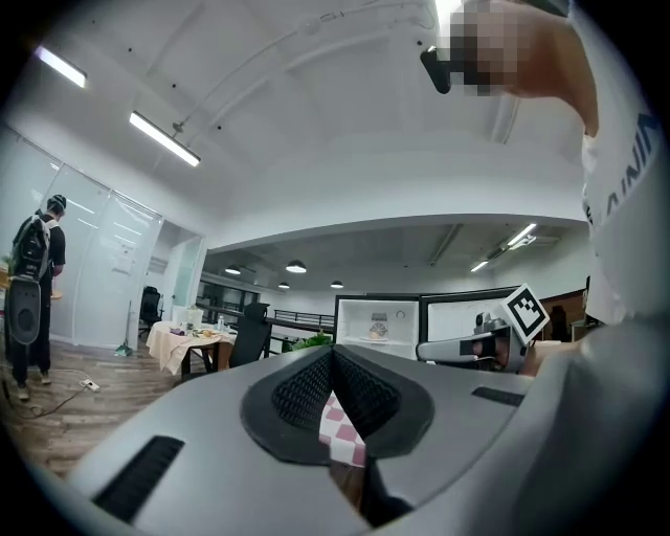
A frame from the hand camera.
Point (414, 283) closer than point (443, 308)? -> no
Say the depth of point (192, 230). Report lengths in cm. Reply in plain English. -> Somewhere near 254 cm.
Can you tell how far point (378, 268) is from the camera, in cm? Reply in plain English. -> Somewhere near 530 cm.
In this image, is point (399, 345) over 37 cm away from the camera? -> yes
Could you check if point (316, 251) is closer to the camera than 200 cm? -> no
